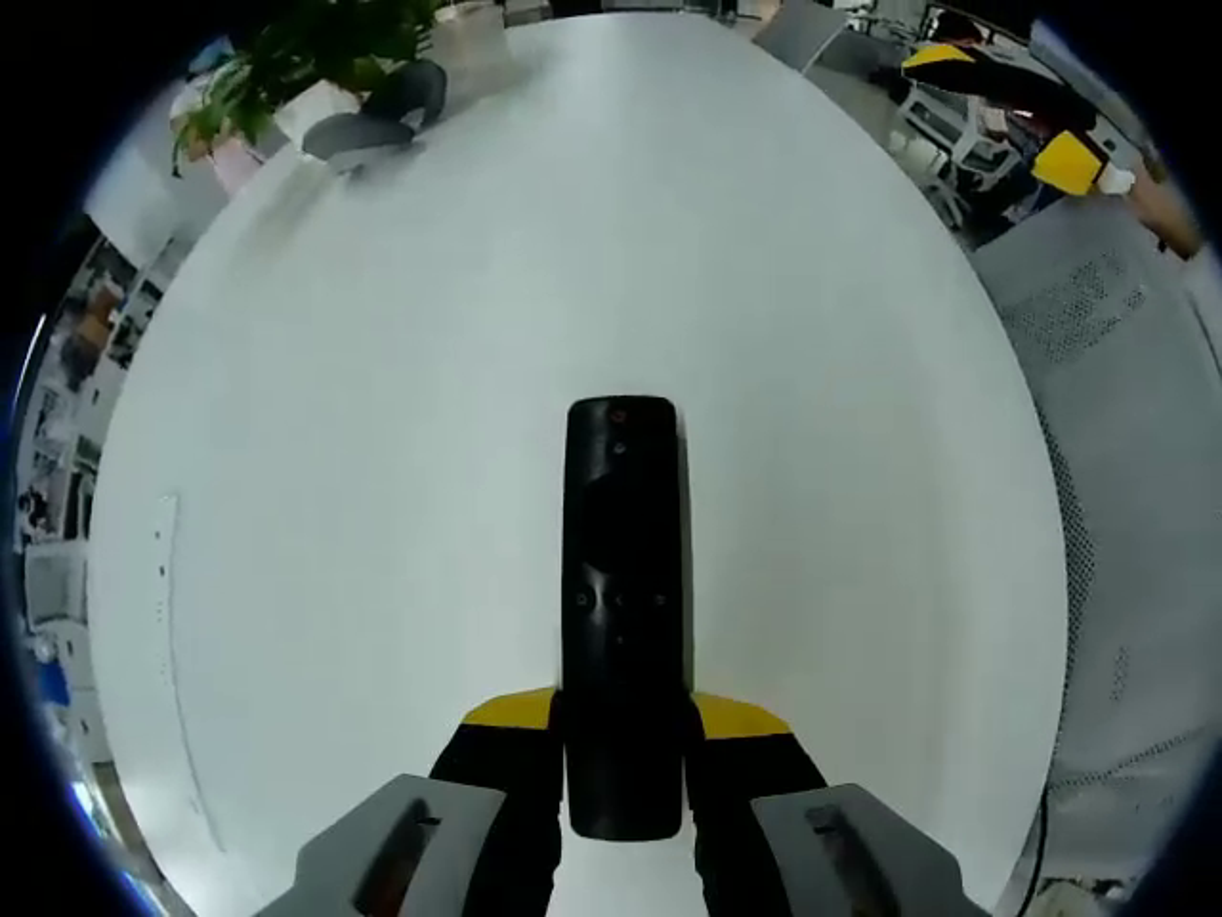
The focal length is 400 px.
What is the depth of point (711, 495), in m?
0.140
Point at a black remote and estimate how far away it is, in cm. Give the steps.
Position in the image: (621, 577)
Opposite edges: (562, 618), (682, 618)
Size in the image = 682 − 562 = 120 px
Real size ≈ 3.5 cm
Depth = focal length × real size ÷ size in the image = 400 × 3.5 ÷ 120 = 11.7 cm
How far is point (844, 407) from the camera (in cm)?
14.7
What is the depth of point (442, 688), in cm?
12.4
